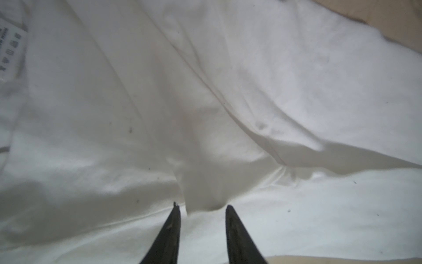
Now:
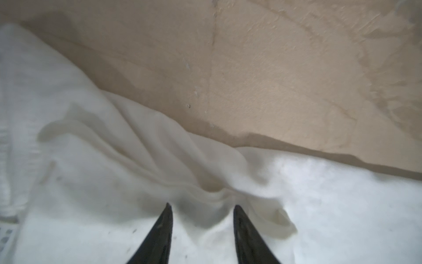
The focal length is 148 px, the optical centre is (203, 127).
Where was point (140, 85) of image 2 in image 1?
out of view
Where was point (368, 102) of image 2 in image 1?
out of view
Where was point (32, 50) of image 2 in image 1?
out of view
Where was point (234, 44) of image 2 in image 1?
out of view
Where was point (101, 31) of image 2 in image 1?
out of view
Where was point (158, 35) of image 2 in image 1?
out of view
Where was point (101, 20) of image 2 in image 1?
out of view
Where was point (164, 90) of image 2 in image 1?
out of view
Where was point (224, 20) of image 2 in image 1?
out of view
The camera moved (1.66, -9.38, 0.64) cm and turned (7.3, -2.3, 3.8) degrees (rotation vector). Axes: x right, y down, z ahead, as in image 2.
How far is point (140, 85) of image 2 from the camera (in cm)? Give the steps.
In image 1: out of view, so can't triangulate
Depth: about 10.1 cm
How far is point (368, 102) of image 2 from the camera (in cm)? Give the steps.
In image 1: out of view, so can't triangulate
Depth: about 13.0 cm
